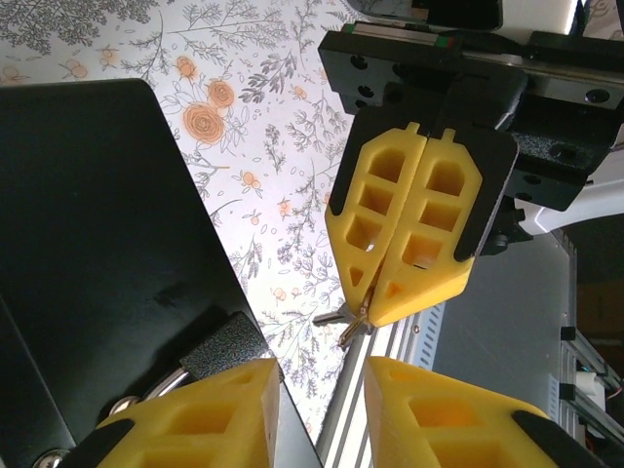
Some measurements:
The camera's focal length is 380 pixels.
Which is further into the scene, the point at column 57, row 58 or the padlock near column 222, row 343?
the point at column 57, row 58
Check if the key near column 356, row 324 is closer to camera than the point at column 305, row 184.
yep
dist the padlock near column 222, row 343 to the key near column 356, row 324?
4.7 cm
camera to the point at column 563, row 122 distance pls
12.7 cm
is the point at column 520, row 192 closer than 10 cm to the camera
nope
